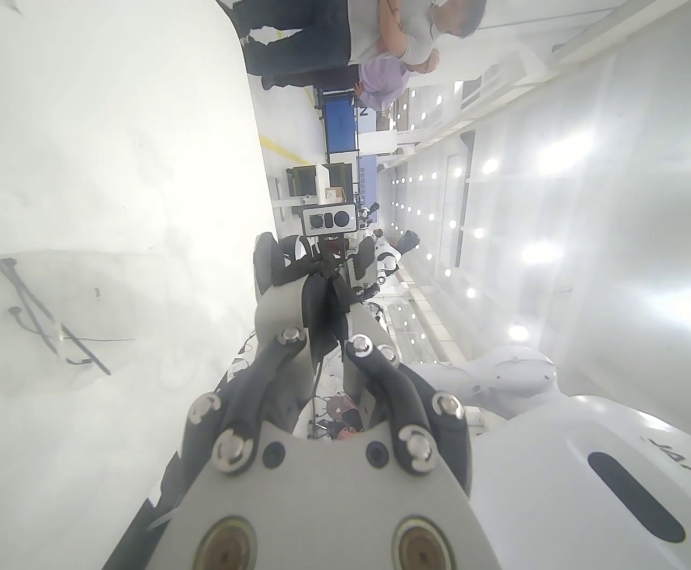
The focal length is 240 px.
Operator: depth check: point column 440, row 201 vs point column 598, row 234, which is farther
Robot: point column 440, row 201
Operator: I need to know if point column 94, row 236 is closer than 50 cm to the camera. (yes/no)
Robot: yes
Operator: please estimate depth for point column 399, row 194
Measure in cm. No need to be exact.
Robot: 679 cm
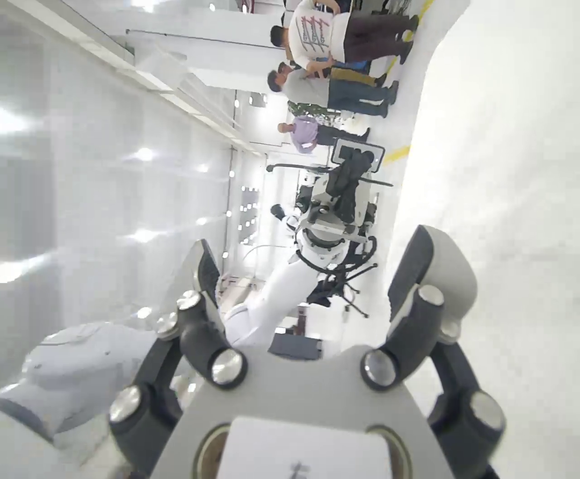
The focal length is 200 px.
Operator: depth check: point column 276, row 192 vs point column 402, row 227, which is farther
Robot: point column 276, row 192
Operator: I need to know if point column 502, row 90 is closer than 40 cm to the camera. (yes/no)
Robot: yes
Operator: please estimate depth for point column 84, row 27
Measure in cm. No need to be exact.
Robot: 299 cm
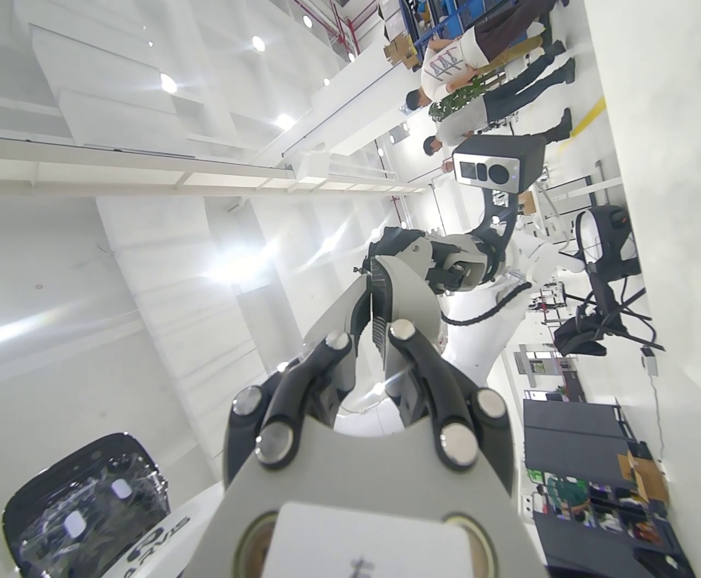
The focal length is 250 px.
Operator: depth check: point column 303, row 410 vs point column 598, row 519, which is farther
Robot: point column 598, row 519
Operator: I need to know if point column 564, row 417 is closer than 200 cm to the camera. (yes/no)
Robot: no
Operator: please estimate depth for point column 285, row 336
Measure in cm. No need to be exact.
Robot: 492 cm
